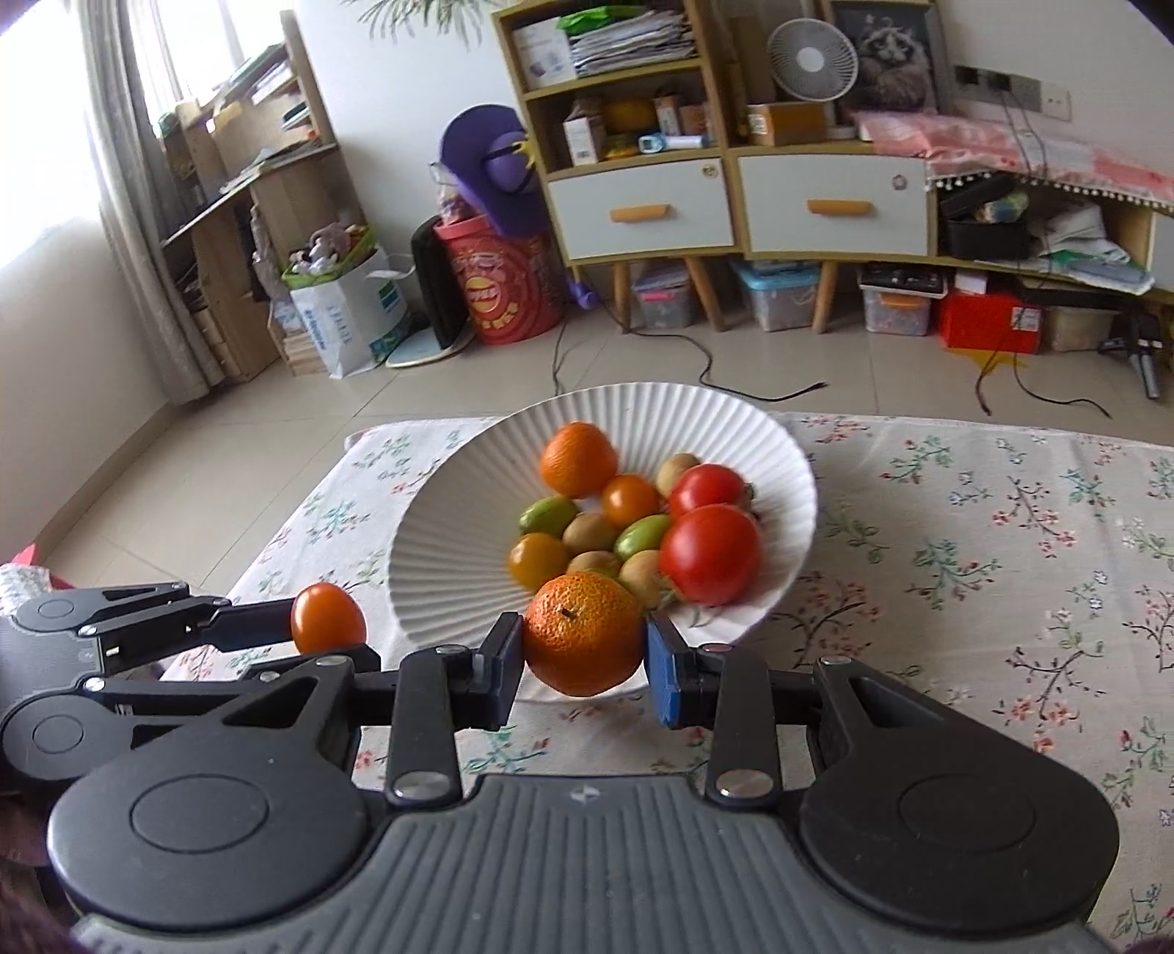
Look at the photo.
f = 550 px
If a gripper can open just wide enough to grasp the red tomato @ column 711, row 555, can it open wide enough to grasp the red bucket @ column 507, row 279?
Answer: no
In the sentence 'the red bucket @ column 507, row 279 is ___ than the red tomato @ column 711, row 555', which word makes the sentence true, bigger or smaller?
Answer: bigger
